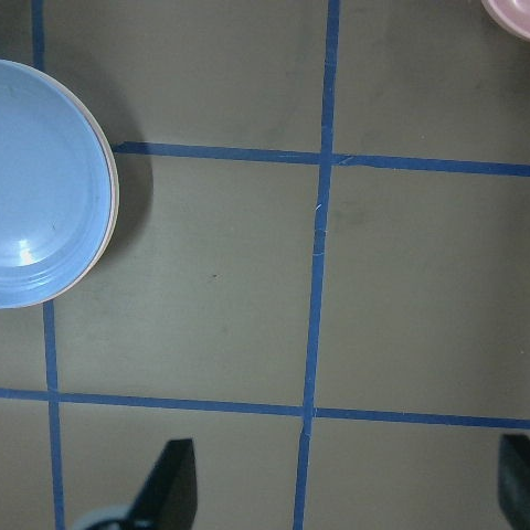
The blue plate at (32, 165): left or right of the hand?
Left

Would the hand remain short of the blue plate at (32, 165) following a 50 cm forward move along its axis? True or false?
False

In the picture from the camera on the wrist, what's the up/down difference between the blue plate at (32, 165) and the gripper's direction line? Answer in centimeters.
Up: 11.2 cm

